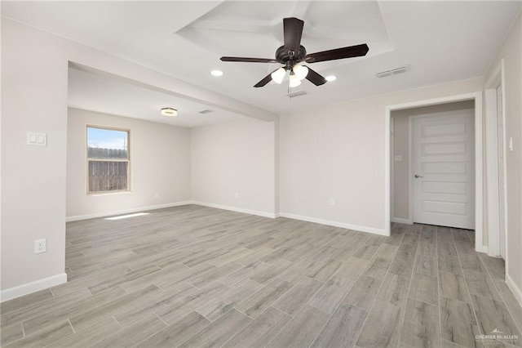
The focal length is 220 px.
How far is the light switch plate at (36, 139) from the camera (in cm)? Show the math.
Edges: (26, 138), (47, 139)
True size ≈ 19.4 cm
Apparent size = √((47 - 26)² + (139 - 138)²) = 21 px
Depth = focal length × true size / apparent size = 220 × 19.4 / 21 = 203.2 cm
